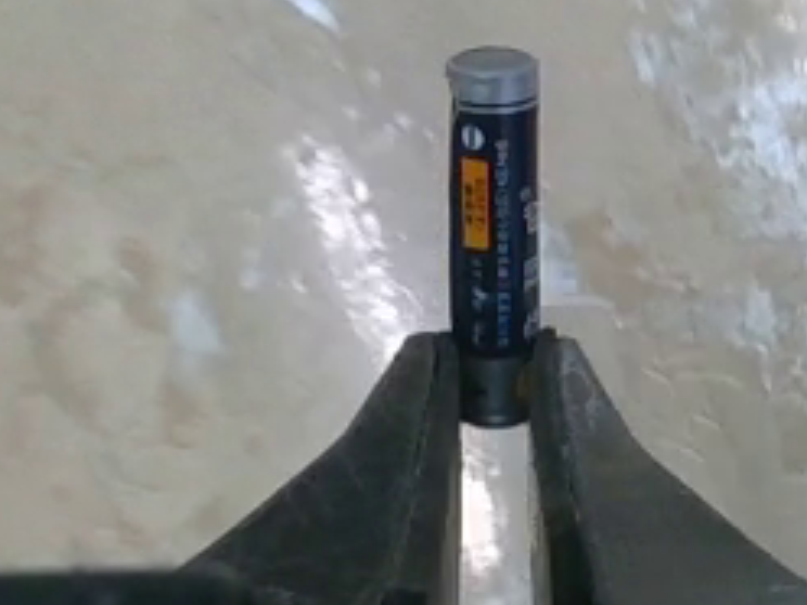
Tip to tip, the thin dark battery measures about four centimetres.
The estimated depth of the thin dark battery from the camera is thirteen centimetres.
